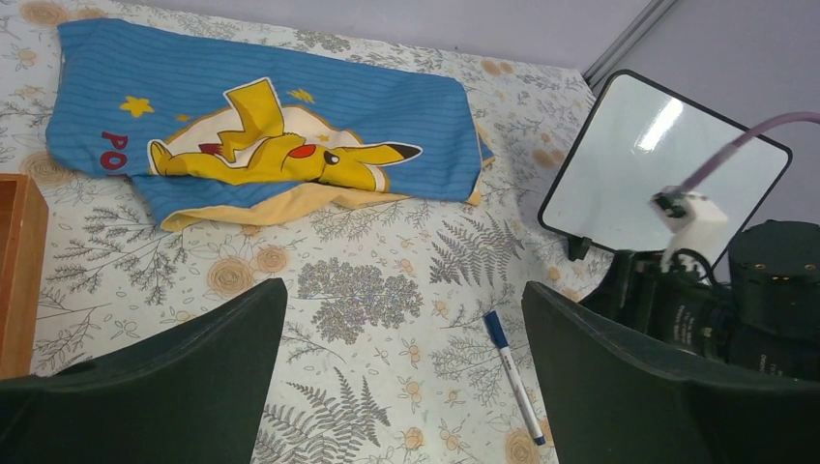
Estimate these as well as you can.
Prompt: Compute the distance from the fingertips to the blue-capped marker. (in inches) Number only.
Response: 13.1

